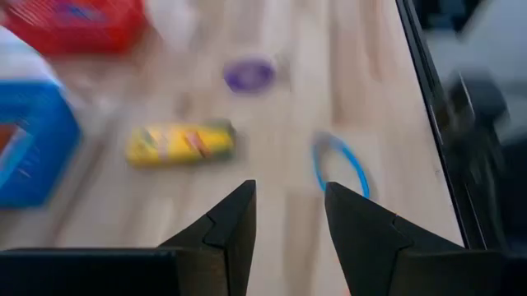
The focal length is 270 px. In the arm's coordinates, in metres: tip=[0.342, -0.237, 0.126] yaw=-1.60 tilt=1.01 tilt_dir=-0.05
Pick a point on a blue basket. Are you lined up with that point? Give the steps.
Blue basket: pixel (39, 150)
Going straight down, the gripper lands at: (273, 267)
Offset right in the image: about -0.199 m
Offset up in the image: about 0.083 m
Image right, in the arm's axes = (cos(yaw), sin(yaw)) = (cos(-1.60), sin(-1.60)) = (-0.029, -1.000)
Image up, in the arm's axes = (-sin(yaw), cos(yaw)) = (1.000, -0.029)
Move = offset right * image right + offset up * image up = -0.199 * (-0.029, -1.000) + 0.083 * (1.000, -0.029) = (0.089, 0.197) m
Target = tip + move = (0.342, -0.237) + (0.089, 0.197) = (0.431, -0.040) m
Distance to move = sqrt(0.089^2 + 0.197^2) = 0.216 m
Lined up (within 0.02 m)? 0.216 >= 0.02, so no
